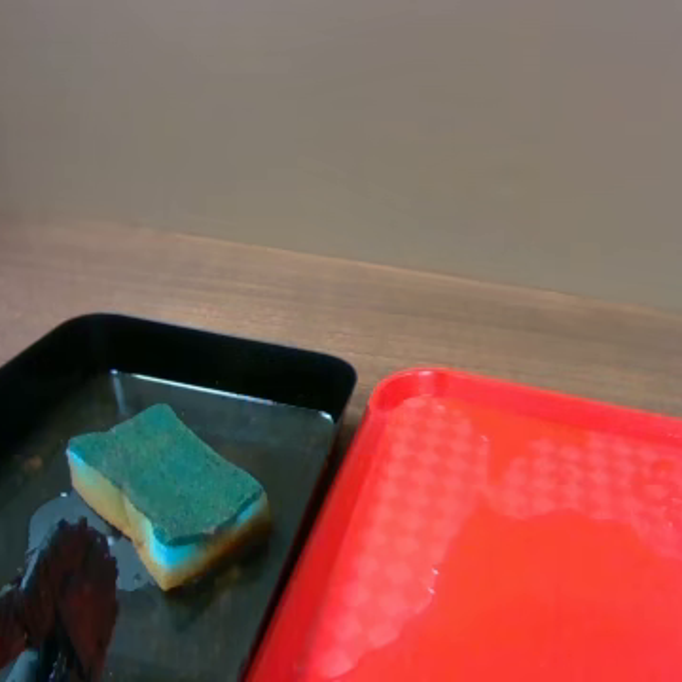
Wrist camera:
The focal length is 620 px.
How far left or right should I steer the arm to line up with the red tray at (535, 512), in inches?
Roughly 2.5 in to the right for the red tray at (535, 512).
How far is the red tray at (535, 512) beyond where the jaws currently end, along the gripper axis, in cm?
Still 19.6 cm.
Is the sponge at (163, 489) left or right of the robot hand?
It's left for the sponge at (163, 489).
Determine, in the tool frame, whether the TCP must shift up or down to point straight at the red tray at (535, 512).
For pointing at the red tray at (535, 512), the required vertical shift in the tool frame is down.
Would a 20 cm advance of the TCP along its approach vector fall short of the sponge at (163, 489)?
no
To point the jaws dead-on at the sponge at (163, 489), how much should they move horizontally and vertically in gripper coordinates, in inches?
In the end effector's frame, pointing the fingers straight at the sponge at (163, 489) calls for a shift of 4.6 in to the left and 4.4 in down.
